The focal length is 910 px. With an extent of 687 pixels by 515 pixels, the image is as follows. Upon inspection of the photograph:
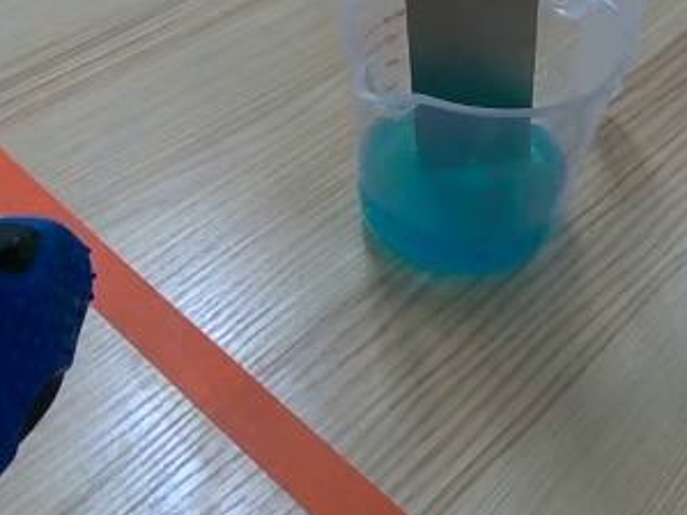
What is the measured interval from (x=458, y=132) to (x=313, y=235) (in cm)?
8.8

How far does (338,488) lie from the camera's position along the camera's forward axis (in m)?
0.271

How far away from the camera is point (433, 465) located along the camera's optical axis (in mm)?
277

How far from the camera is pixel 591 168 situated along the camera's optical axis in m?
0.365

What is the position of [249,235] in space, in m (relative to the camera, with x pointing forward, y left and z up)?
(0.339, 0.035, 0.008)

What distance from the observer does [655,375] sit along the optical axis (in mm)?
298

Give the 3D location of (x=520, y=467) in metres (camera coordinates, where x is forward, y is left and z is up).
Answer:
(0.276, -0.054, -0.064)

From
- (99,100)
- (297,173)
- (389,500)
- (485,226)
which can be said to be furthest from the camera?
(99,100)

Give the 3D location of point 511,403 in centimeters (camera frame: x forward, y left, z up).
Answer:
(29.1, -5.4, -4.7)

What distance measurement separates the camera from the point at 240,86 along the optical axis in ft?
1.305

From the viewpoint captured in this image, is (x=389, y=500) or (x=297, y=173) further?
(x=297, y=173)

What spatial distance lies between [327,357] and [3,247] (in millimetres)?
208

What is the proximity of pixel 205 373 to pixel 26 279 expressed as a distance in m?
0.200

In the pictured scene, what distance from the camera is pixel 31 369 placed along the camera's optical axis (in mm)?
104

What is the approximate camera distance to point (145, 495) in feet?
0.884

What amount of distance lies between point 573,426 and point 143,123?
0.214 m

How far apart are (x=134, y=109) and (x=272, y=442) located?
174 millimetres

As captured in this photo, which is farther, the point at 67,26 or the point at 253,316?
the point at 67,26

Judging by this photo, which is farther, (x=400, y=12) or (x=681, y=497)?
(x=400, y=12)

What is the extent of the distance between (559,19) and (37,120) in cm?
21.7

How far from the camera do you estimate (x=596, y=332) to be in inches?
12.23

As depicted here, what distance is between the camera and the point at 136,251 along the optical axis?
0.333 metres

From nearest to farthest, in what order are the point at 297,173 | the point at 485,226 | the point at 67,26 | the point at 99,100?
the point at 485,226, the point at 297,173, the point at 99,100, the point at 67,26
